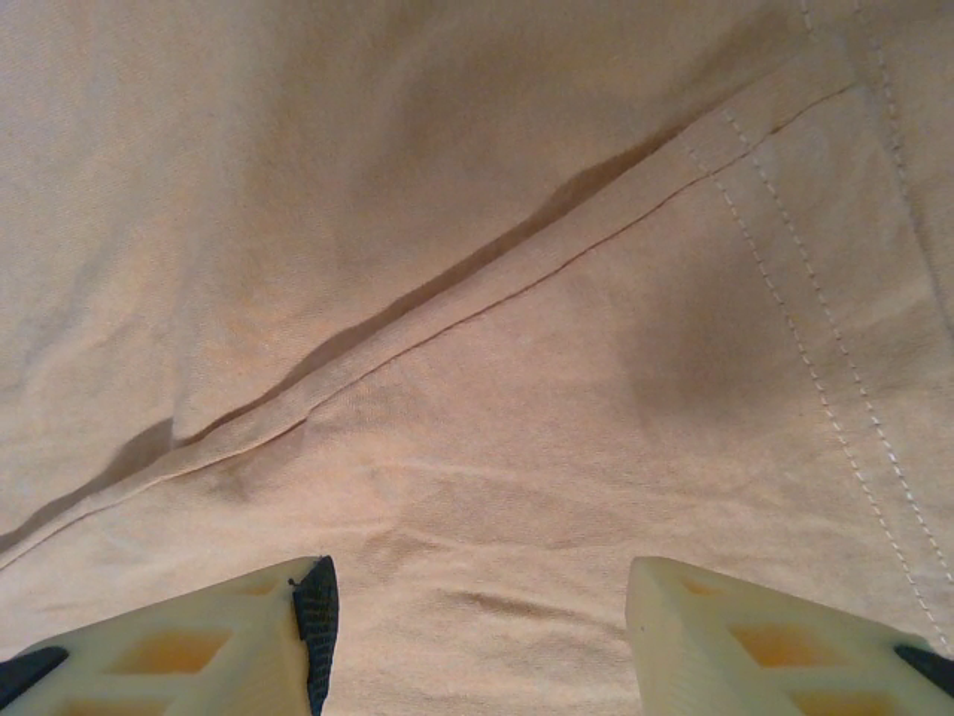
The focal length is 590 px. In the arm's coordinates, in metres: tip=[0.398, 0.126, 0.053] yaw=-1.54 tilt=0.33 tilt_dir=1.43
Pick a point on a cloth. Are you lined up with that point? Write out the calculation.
Cloth: at (474, 302)
Where the gripper would land: (540, 452)
Error right in the picture ~ -0.015 m
Error up in the picture ~ 0.033 m
Picture right, in the arm's axes = (cos(yaw), sin(yaw)) = (cos(-1.54), sin(-1.54)) = (0.031, -1.000)
Picture up, in the arm's axes = (-sin(yaw), cos(yaw)) = (1.000, 0.031)
Move = error right * picture right + error up * picture up = -0.015 * (0.031, -1.000) + 0.033 * (1.000, 0.031) = (0.033, 0.016) m
Target = tip + move = (0.398, 0.126) + (0.033, 0.016) = (0.431, 0.142) m
Distance to move = sqrt(0.033**2 + 0.016**2) = 0.037 m
Lined up (within 0.02 m)? 0.037 >= 0.02, so no
